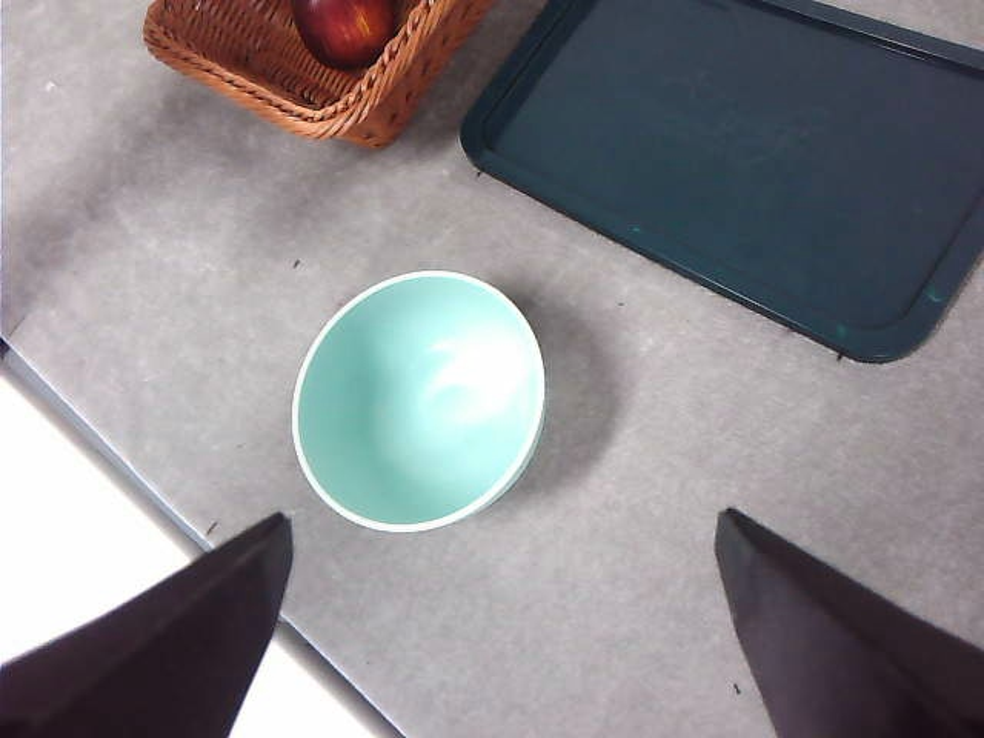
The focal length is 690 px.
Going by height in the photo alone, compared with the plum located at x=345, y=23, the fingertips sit lower.
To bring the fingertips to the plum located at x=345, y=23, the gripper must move 0.09 metres left, 0.11 metres up and 0.35 metres forward.
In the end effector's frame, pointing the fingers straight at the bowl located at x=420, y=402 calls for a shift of 0.04 metres left and 0.08 metres down.
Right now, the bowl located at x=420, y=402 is 0.25 metres from the gripper tips.
